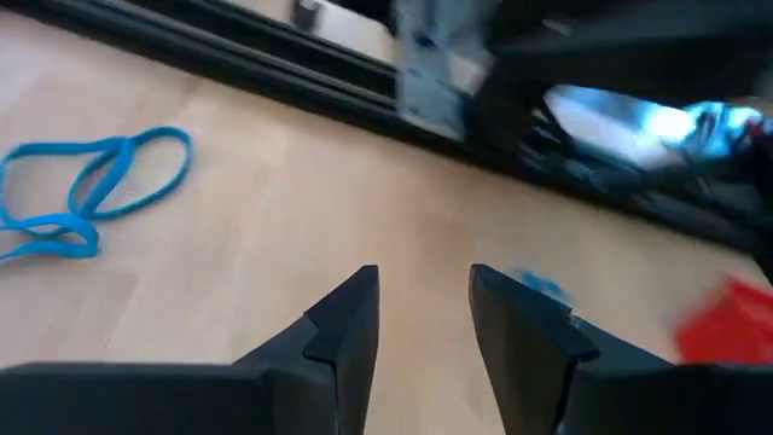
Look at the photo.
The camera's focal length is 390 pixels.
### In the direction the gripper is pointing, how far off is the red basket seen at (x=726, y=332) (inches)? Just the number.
6.2

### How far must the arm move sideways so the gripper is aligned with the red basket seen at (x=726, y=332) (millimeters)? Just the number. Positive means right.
+250

